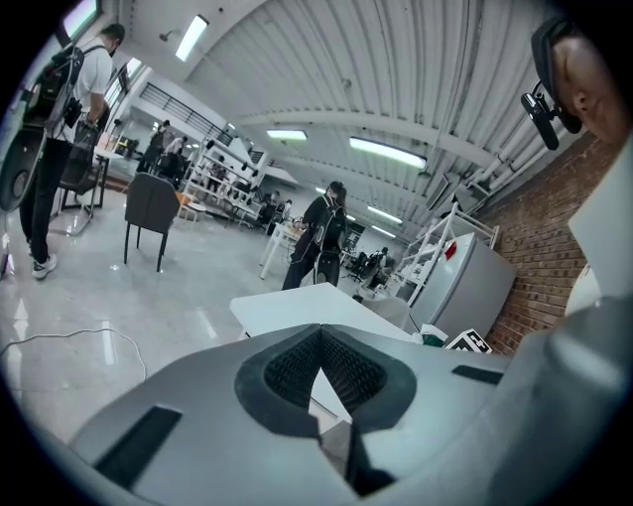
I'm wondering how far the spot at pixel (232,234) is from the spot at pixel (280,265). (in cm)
140.0
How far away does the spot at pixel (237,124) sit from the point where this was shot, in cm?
313.6
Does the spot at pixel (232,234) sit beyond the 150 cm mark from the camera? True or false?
True
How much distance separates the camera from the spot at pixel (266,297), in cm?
40.6
